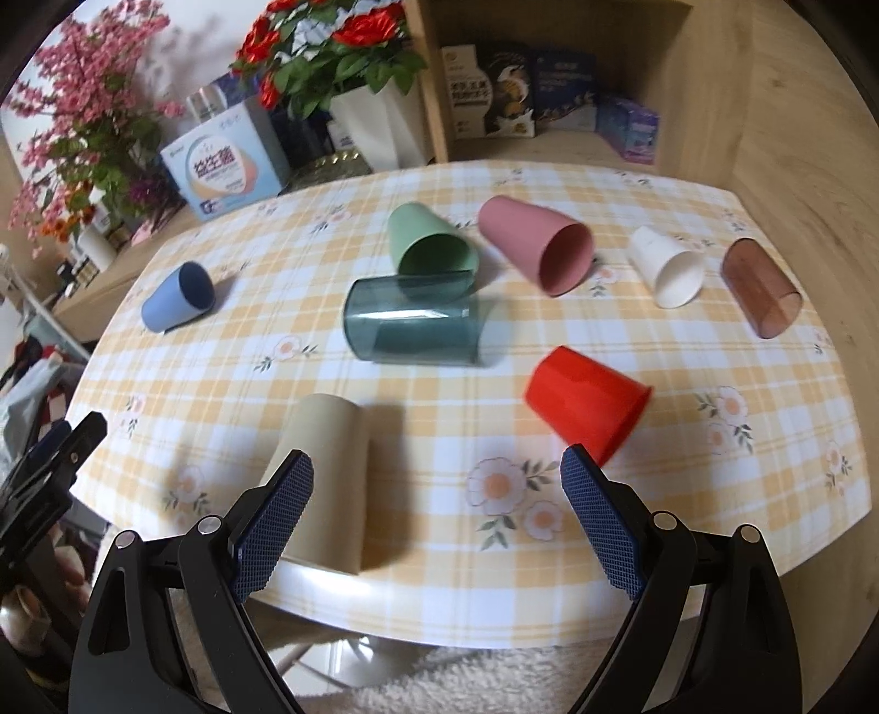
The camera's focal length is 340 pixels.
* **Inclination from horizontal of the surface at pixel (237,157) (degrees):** 89
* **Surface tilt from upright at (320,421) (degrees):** 74
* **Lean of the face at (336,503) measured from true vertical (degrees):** 39
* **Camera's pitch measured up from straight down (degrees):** 36
